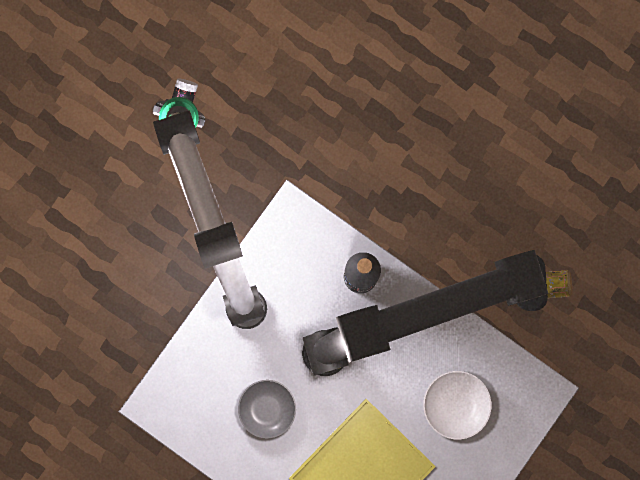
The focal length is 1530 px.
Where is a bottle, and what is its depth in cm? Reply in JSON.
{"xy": [362, 272], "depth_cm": 311.7}
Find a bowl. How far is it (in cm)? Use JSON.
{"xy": [267, 408], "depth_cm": 338.4}
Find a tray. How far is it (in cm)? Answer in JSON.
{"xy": [365, 452], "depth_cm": 337.6}
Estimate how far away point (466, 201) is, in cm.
428.9
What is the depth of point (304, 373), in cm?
339.6
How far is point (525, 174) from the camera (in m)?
4.297
